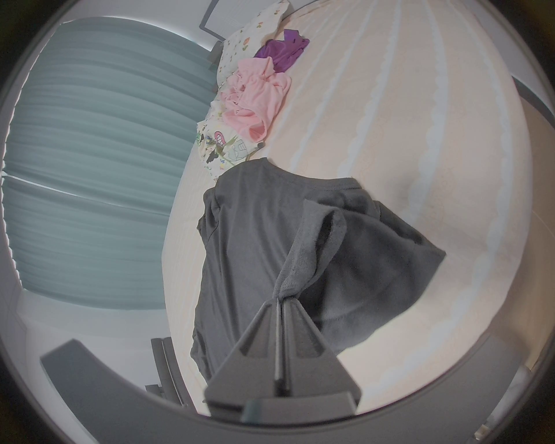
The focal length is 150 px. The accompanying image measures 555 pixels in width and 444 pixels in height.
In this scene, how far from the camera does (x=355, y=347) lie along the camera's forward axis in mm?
103

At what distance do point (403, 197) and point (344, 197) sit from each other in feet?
0.172

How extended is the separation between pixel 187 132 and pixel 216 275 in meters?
1.500

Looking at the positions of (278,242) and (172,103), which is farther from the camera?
(172,103)

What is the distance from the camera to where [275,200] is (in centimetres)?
20.7

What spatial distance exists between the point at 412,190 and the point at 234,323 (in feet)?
0.977

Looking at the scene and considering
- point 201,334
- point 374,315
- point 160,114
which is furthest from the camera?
point 160,114

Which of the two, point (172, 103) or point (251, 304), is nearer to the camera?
point (251, 304)

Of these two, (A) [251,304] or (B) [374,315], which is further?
(A) [251,304]

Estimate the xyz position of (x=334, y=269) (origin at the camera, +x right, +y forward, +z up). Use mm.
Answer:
(48, 116, -39)

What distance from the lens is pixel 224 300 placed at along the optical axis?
9.83 inches

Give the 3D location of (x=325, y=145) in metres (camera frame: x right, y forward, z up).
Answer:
(0.060, 0.169, 0.095)

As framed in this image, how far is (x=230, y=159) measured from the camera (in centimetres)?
29.0

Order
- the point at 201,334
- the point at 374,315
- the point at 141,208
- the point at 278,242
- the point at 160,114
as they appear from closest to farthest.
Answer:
the point at 374,315 → the point at 278,242 → the point at 201,334 → the point at 160,114 → the point at 141,208

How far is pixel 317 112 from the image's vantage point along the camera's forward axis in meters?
0.186

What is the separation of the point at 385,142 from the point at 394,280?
12.7 cm

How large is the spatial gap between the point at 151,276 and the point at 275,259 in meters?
2.263

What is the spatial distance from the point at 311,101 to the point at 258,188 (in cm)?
16.9

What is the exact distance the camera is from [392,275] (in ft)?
0.290

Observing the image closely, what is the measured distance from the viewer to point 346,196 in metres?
0.128

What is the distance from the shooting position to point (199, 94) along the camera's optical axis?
105.9cm

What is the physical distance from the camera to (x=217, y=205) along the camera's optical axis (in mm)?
318

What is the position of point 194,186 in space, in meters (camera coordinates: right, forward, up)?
(-0.366, 0.599, 0.158)
